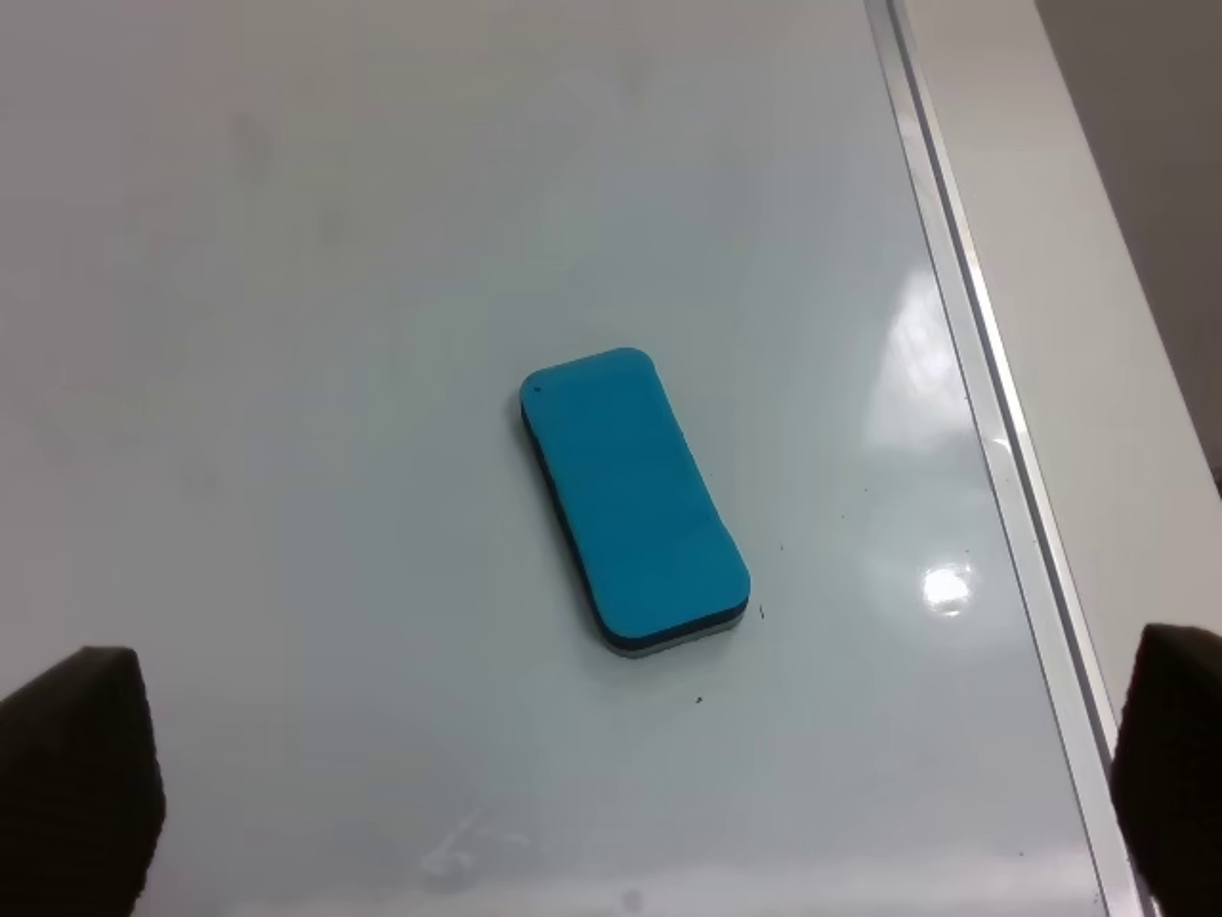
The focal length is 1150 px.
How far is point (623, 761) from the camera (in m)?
0.352
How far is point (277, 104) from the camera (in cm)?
51.1
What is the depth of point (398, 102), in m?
0.513
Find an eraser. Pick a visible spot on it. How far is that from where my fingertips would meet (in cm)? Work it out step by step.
Where the fingertips would meet: at (651, 760), depth ≈ 12.0 cm
Eraser: at (631, 497), depth ≈ 38.6 cm
Forward = object depth − fingertip depth = 38.6 − 12.0 = 26.6 cm
Right of the fingertips ≈ 0.4 cm
Down from the fingertips ≈ -2.0 cm
Total distance = √(forward² + right² + down²) = √(26.6² + 0.4² + (-2.0)²) = 26.7 cm
